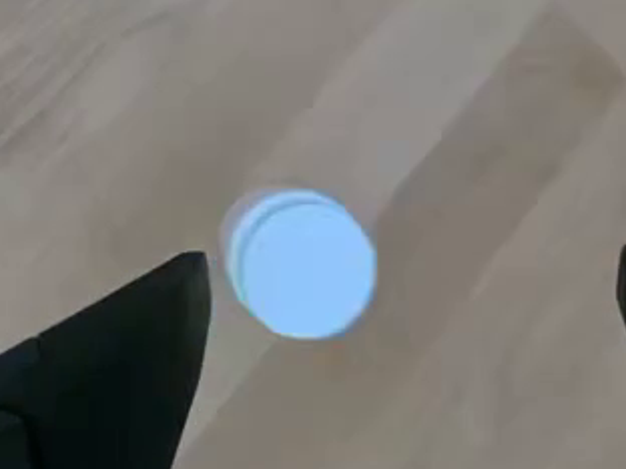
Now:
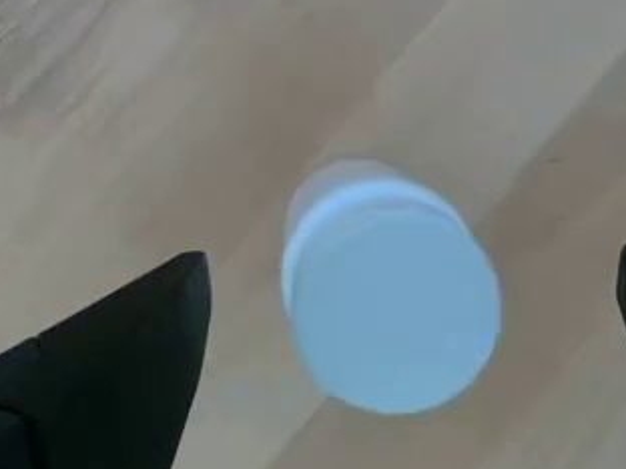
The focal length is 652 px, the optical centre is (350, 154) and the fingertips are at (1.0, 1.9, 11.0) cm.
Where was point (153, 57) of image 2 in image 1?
[118, 107]
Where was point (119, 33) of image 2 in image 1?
[92, 89]
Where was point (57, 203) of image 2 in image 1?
[40, 220]
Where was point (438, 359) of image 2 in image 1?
[336, 301]
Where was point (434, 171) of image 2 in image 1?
[334, 187]
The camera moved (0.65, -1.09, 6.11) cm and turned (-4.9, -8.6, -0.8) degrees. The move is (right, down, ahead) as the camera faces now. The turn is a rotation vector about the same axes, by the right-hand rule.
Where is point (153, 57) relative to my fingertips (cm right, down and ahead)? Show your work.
Match in image 1: (118, 107)
Lens distortion: small
With the camera's turn undone = (118, 107) rotated by (4.9, 8.6, 0.8) degrees = (223, 51)
Disparity in x = 223 - 153 = 70 px
Pixels from centre = 223 - 350 = -127 px
Depth = (focal length × move right - pixels from centre × move ahead) / disparity = (652 × 0.65 - (-127) × 6.11) / 70 = (423.8 - (-775.97)) / 70 = 1199.77 / 70 = 17.1 cm
Right of the camera = (x - centre x) × depth / focal length = (153 - 350) × 17.1 / 652 = -5.2 cm
Down from the camera = (y - centre y) × depth / focal length = (57 - 154) × 17.1 / 652 = -2.5 cm
Offset = (right, down, depth) - fingertips = (-5.2, -2.5, 17.1) - (1.0, 1.9, 11.0) = (-6.2, -4.4, 6.1) cm
Between the fingers? no
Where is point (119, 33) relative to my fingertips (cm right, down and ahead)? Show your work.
Match in image 1: (92, 89)
Lens distortion: small
With the camera's turn undone = (92, 89) rotated by (4.9, 8.6, 0.8) degrees = (199, 33)
Disparity in x = 199 - 119 = 80 px
Pixels from centre = 199 - 350 = -151 px
Depth = (focal length × move right - pixels from centre × move ahead) / disparity = (652 × 0.65 - (-151) × 6.11) / 80 = (423.8 - (-922.61)) / 80 = 1346.41 / 80 = 16.8 cm
Right of the camera = (x - centre x) × depth / focal length = (119 - 350) × 16.8 / 652 = -6.0 cm
Down from the camera = (y - centre y) × depth / focal length = (33 - 154) × 16.8 / 652 = -3.1 cm
Offset = (right, down, depth) - fingertips = (-6.0, -3.1, 16.8) - (1.0, 1.9, 11.0) = (-7.0, -5.0, 5.8) cm
Between the fingers? no
